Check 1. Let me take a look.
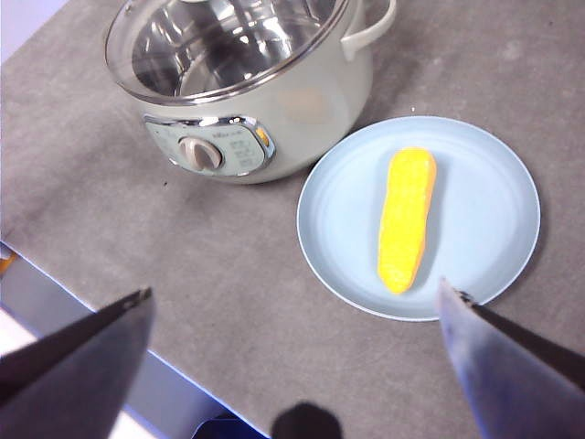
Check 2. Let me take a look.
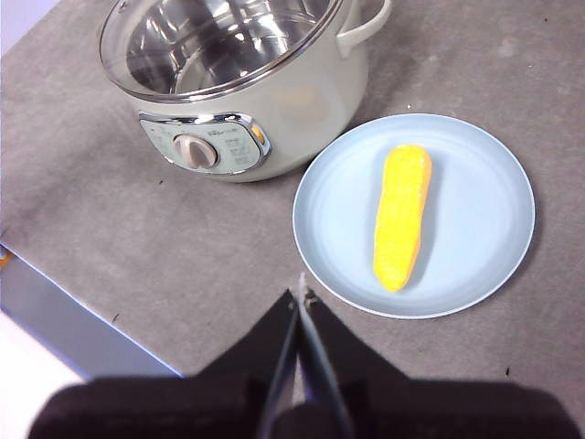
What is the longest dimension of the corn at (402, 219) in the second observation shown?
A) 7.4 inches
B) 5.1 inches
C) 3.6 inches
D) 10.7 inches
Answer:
B)
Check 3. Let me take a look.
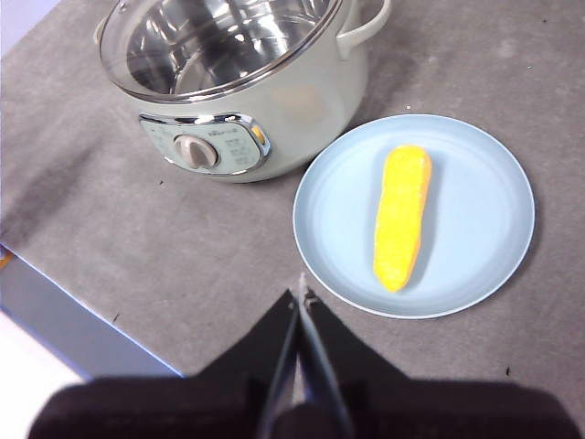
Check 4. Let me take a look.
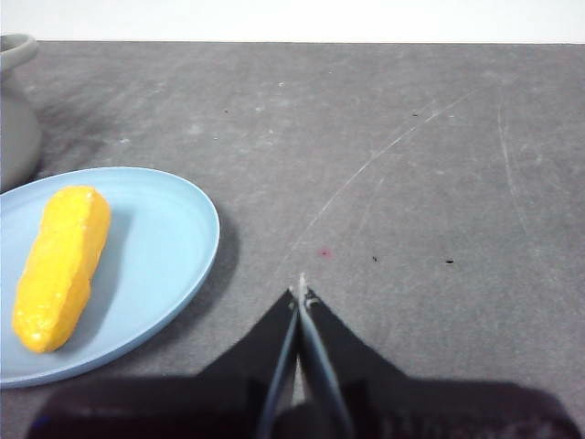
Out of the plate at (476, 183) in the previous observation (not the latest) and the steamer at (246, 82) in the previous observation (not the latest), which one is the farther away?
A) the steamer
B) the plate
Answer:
B)
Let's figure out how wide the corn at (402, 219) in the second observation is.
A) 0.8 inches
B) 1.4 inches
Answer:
B)
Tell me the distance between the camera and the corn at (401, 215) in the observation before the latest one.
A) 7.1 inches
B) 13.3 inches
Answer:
B)
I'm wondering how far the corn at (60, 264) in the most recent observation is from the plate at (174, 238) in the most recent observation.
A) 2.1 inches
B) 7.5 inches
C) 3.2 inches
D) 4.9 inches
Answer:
C)
